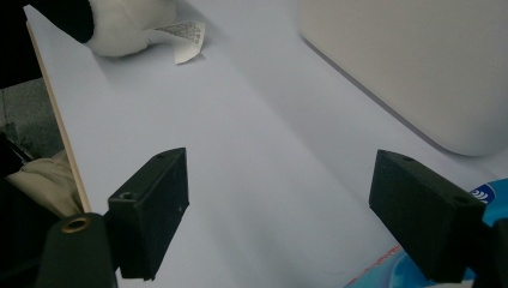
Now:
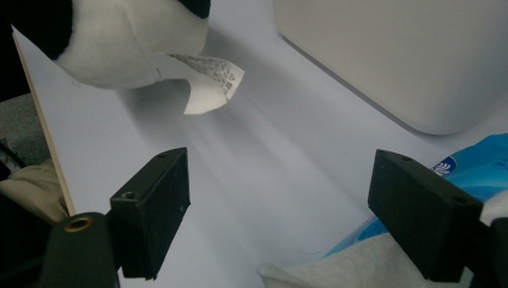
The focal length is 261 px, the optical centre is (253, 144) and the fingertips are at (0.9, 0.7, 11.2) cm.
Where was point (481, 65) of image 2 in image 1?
out of view
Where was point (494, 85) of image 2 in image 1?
out of view
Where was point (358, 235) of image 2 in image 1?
[394, 269]
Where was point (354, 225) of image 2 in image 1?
[380, 248]
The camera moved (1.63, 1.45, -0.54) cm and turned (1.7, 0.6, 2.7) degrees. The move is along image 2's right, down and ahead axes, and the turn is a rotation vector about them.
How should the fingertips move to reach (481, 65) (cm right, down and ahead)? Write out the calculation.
Same point in image 1: out of view, so can't triangulate
Depth ~ 15.5 cm
Right of the camera = (x - centre x) * depth / focal length = (481 - 253) * 15.5 / 261 = 13.5 cm
Down from the camera = (y - centre y) * depth / focal length = (65 - 144) * 15.5 / 261 = -4.7 cm
From the fingertips = (right, down, depth) - fingertips = (13.5, -4.7, 15.5) - (0.9, 0.7, 11.2) = (12.6, -5.4, 4.3) cm
Would closing now pinch that exact spot? no
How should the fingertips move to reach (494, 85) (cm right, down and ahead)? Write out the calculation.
Same point in image 1: out of view, so can't triangulate
Depth ~ 17.1 cm
Right of the camera = (x - centre x) * depth / focal length = (494 - 253) * 17.1 / 261 = 15.8 cm
Down from the camera = (y - centre y) * depth / focal length = (85 - 144) * 17.1 / 261 = -3.9 cm
From the fingertips = (right, down, depth) - fingertips = (15.8, -3.9, 17.1) - (0.9, 0.7, 11.2) = (14.9, -4.6, 5.9) cm
Would closing now pinch that exact spot? no
